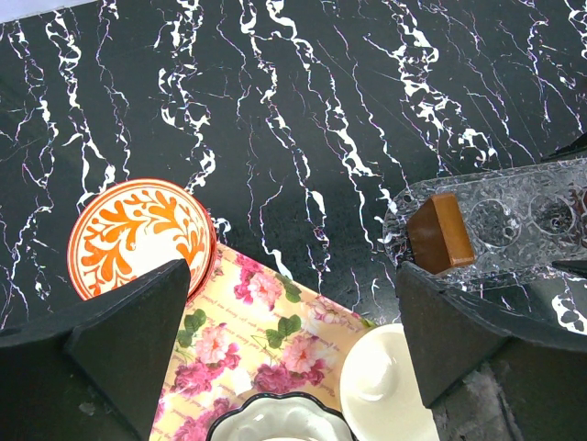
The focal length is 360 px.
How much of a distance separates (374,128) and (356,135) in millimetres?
22

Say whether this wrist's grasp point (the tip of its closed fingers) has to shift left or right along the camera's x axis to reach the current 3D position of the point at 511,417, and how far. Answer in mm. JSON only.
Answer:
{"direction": "right", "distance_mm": 46}

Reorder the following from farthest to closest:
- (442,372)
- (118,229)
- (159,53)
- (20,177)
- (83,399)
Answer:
1. (159,53)
2. (20,177)
3. (118,229)
4. (442,372)
5. (83,399)

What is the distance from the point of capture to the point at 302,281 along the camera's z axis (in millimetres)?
347

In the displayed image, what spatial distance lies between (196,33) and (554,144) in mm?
429

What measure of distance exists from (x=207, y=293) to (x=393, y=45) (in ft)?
1.155

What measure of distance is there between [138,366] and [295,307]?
242 millimetres

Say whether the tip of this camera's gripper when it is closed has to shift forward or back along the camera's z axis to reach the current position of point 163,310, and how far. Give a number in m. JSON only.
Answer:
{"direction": "back", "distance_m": 0.028}

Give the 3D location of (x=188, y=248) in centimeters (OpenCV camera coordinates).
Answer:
(-9.8, 2.3, 32.8)

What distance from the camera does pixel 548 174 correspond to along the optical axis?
0.298 meters

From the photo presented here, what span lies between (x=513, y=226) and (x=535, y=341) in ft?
0.835

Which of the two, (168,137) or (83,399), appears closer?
(83,399)

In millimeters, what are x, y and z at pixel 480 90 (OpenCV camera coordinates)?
(211, -152, 404)

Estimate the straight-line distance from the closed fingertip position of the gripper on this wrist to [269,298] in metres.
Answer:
0.198

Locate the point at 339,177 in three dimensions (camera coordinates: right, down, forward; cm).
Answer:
(4.7, -4.8, 37.7)

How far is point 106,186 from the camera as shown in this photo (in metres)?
0.378

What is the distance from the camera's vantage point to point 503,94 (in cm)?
40.2

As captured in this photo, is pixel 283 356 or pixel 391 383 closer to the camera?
pixel 391 383

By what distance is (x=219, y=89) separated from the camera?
40.9cm

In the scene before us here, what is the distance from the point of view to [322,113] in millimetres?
398

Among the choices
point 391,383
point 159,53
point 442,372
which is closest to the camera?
point 442,372

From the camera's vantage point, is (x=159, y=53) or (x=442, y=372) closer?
(x=442, y=372)

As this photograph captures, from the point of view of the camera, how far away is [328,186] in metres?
0.374

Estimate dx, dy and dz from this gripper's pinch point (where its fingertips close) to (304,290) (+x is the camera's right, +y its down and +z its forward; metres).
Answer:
(0.011, 0.043, 0.187)

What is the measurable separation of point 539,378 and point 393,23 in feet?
1.521

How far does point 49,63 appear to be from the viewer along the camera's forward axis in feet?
1.386

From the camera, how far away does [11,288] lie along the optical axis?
0.349 m
